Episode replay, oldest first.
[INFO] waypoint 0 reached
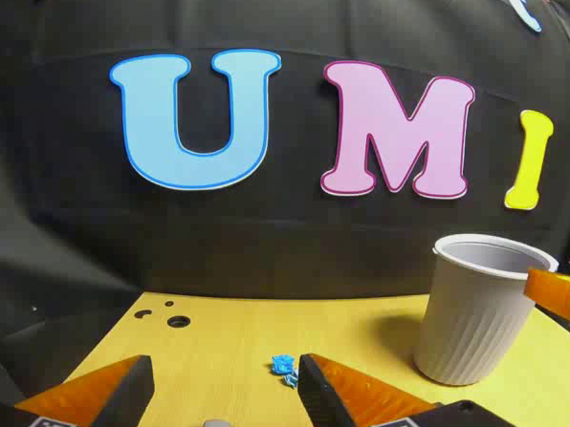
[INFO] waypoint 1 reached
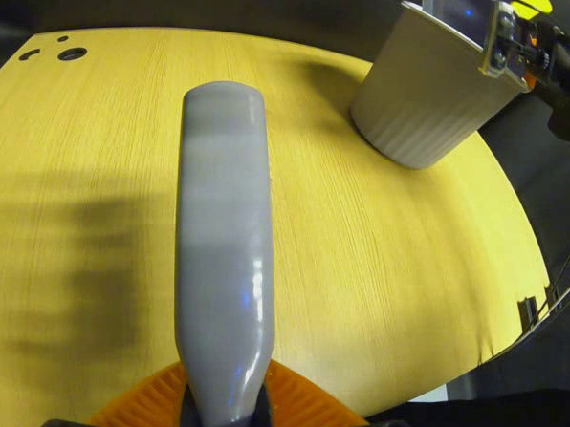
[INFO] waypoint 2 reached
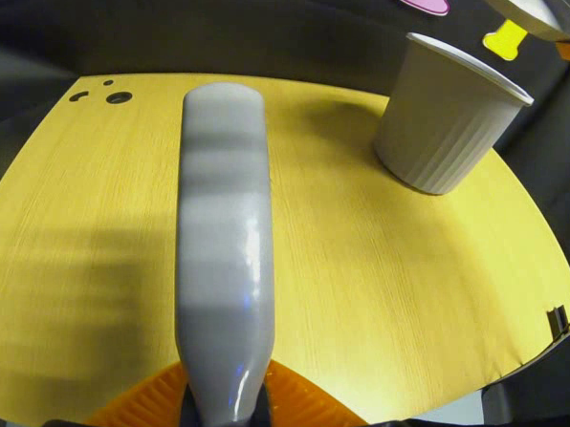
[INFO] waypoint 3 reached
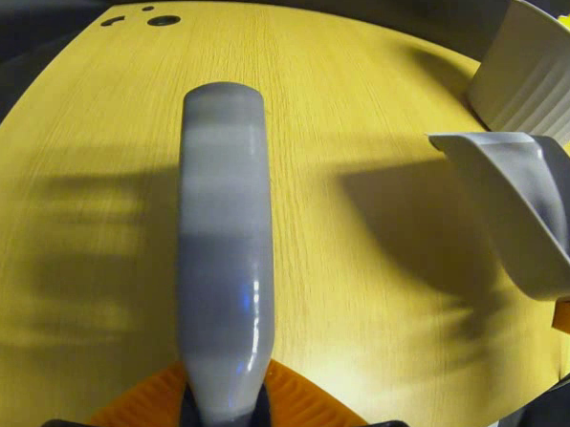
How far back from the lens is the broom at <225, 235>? 0.101 m
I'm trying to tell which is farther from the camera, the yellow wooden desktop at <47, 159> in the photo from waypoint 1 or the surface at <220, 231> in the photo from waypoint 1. The yellow wooden desktop at <47, 159> in the photo from waypoint 1
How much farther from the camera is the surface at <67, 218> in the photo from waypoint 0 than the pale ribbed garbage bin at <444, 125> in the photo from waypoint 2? 0.207 m
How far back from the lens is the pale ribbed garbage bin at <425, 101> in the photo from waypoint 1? 0.352 m
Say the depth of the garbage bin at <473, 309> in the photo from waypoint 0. 0.385 m
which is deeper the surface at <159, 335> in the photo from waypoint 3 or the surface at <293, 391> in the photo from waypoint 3 The surface at <159, 335> in the photo from waypoint 3
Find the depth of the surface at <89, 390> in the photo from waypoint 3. 0.136 m
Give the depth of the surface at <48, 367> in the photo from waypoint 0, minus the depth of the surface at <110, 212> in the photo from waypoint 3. 0.290 m
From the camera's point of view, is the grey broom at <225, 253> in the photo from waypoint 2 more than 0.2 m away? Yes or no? No
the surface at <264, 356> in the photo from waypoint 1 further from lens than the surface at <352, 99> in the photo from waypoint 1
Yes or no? No
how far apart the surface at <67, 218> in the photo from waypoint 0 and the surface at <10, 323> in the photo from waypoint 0 0.336 m
